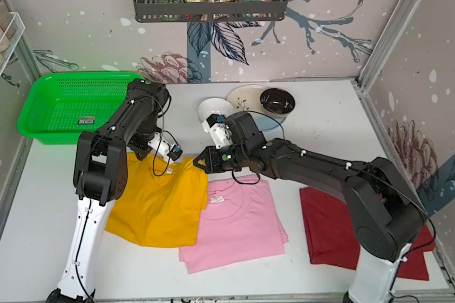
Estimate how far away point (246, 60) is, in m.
1.238
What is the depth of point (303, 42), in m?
1.188
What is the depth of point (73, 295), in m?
0.650
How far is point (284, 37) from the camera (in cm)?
118.0
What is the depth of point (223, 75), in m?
1.260
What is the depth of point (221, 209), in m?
0.912
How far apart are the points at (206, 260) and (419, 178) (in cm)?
68.5
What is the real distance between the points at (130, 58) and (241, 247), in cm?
72.2
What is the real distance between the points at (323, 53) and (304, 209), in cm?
59.5
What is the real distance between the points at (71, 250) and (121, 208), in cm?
27.2
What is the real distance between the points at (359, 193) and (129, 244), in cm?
58.8
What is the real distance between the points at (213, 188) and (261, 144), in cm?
27.4
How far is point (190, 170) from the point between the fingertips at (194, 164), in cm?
2.1
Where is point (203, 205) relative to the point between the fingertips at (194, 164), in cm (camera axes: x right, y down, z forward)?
2.3, 10.6, -1.6
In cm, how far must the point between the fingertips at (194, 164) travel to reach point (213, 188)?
11.4
